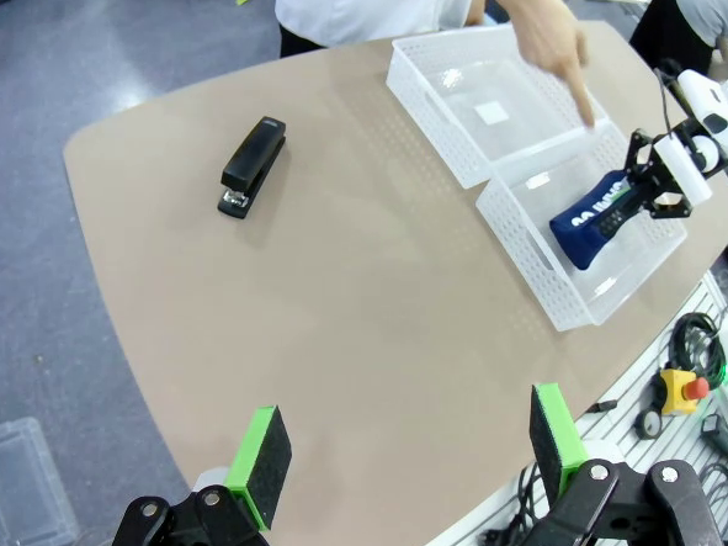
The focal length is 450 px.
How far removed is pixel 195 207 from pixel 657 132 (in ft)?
2.870

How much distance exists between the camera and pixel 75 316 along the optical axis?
1.197 m

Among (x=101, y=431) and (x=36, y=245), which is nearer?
(x=101, y=431)

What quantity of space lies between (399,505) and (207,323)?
0.859 feet

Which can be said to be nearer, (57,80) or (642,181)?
(642,181)

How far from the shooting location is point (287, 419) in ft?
1.332

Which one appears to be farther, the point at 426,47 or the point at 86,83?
the point at 86,83

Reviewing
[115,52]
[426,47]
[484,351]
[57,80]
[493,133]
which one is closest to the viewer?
[484,351]

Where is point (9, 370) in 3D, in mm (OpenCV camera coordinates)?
(-1119, 300, 1068)

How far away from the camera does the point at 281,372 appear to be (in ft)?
1.380

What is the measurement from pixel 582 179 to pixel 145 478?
1.294 metres

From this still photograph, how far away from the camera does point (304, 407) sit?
41.4 cm

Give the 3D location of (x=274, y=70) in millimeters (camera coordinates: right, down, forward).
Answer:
(-121, -274, 556)

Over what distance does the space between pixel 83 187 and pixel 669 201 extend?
2.643ft

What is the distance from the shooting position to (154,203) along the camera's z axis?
1.475 feet

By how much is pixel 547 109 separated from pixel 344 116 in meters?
0.355

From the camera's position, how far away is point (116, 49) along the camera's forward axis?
1607mm

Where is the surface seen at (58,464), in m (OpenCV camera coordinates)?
(-0.906, 0.560, 1.017)

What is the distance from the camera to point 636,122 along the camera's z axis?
0.744 meters

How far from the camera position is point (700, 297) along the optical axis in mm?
804

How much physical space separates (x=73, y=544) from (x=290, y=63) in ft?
4.489

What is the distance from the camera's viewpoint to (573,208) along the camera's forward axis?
51.6 cm

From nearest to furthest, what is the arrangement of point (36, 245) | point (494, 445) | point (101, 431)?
1. point (494, 445)
2. point (101, 431)
3. point (36, 245)
